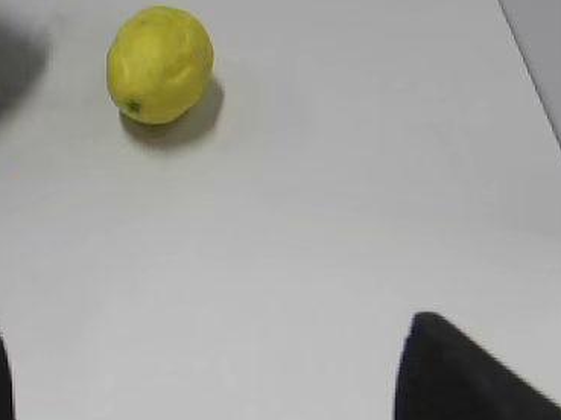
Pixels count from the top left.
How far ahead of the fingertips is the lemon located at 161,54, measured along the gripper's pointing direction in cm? 31.8cm
